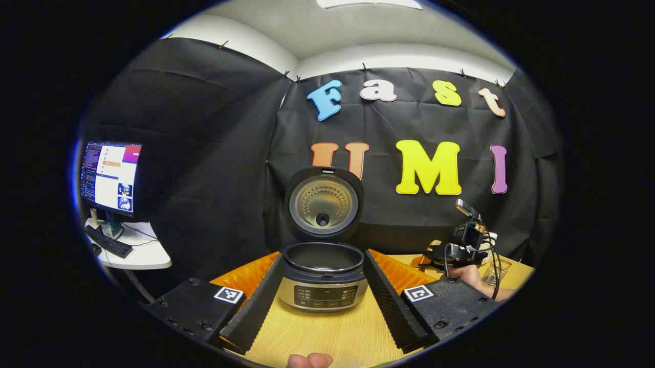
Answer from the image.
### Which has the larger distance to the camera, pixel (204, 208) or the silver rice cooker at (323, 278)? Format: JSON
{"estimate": "pixel (204, 208)"}

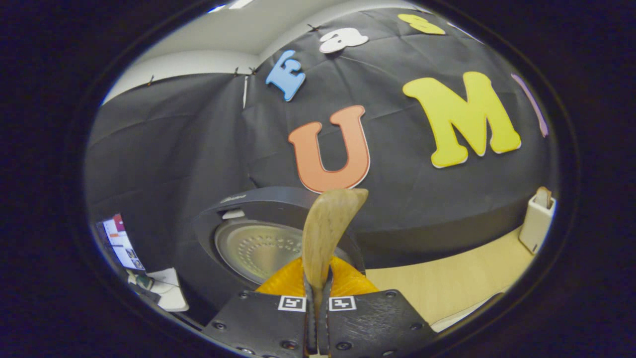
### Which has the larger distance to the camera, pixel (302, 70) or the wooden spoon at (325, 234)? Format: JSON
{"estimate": "pixel (302, 70)"}

